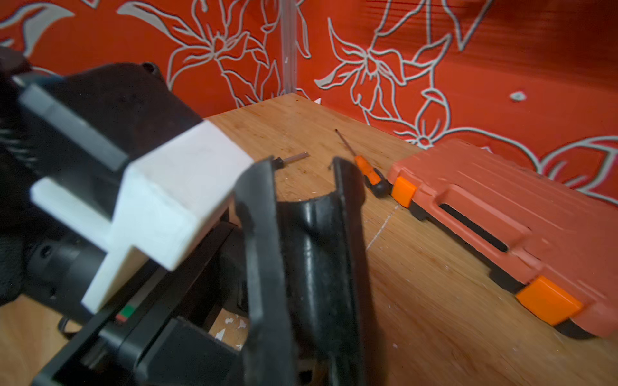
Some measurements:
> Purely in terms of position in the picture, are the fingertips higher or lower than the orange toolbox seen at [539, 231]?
In the picture, the fingertips appear lower than the orange toolbox seen at [539, 231].
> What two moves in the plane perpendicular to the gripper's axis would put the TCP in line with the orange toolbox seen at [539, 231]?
It's 27.9 cm to the right and 6.9 cm down in the gripper's frame.
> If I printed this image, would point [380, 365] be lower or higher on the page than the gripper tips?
In the image, point [380, 365] appears lower than the gripper tips.
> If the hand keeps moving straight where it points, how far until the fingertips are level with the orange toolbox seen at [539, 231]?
14.7 cm from the fingertips.
